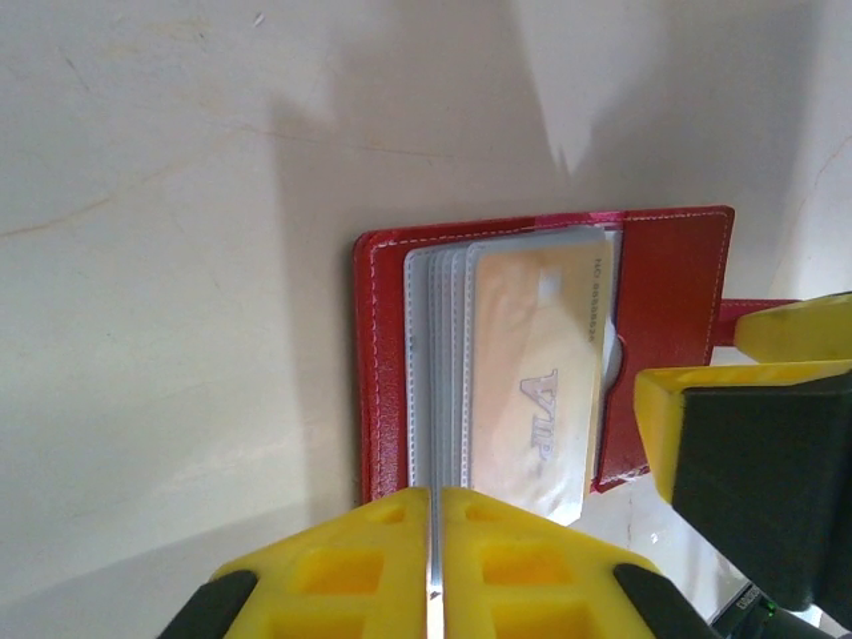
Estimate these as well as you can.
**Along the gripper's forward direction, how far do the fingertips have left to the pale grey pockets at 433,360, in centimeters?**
3.6 cm.

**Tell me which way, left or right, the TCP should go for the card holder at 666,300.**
Looks like right.

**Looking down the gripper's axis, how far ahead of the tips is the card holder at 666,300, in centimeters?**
Still 10.1 cm.

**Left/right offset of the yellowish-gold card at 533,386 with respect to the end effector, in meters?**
0.026 m right to line up with the yellowish-gold card at 533,386.

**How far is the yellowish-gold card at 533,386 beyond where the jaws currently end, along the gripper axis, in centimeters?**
The yellowish-gold card at 533,386: 4.8 cm.

